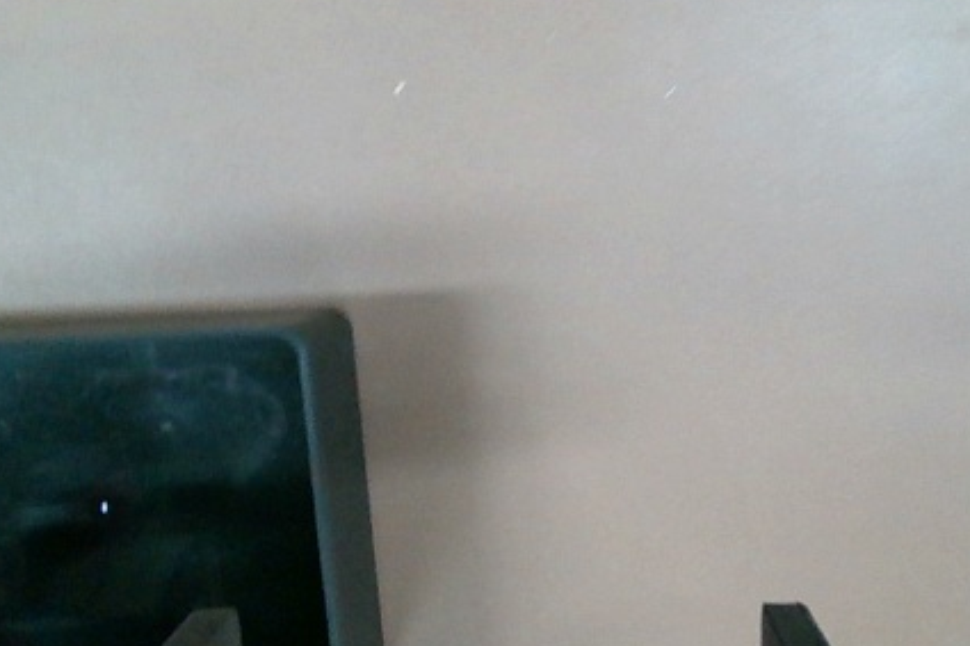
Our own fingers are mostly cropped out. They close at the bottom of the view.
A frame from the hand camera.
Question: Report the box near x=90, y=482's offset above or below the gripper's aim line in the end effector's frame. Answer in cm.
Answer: down 8.2

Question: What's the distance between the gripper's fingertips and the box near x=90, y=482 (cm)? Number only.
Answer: 41.8

